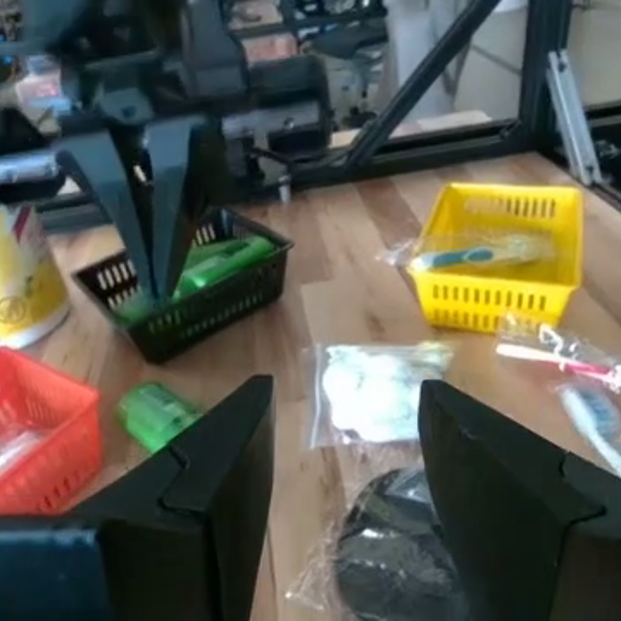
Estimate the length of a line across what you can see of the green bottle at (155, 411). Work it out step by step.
Physical size: about 3.6 cm
Endpoints: (132, 435), (173, 394)
Size in the image = sqrt((173 - 132)^2 + (435 - 394)^2) = 58 px
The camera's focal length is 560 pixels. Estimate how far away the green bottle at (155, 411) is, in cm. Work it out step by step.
Depth = focal length * physical size / size in the image = 560 * 3.6 / 58 = 34.8 cm
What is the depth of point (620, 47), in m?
3.64
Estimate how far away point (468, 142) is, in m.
0.67
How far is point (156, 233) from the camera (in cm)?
25.3
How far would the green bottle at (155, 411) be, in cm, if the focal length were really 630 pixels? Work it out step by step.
Depth = focal length * physical size / size in the image = 630 * 3.6 / 58 = 39.1 cm
